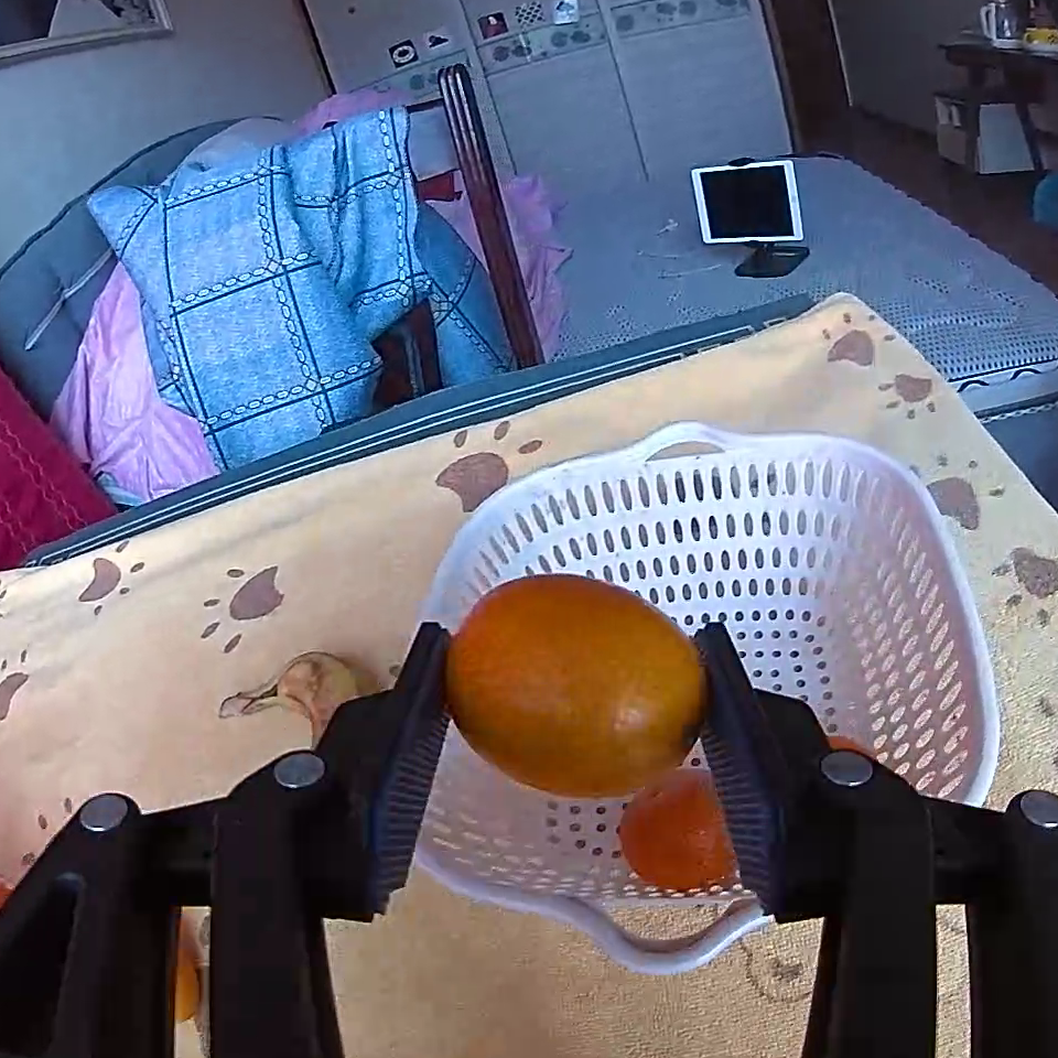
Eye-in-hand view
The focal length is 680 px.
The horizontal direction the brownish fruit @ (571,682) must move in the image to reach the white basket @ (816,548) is right.
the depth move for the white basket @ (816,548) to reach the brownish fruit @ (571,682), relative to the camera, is closer
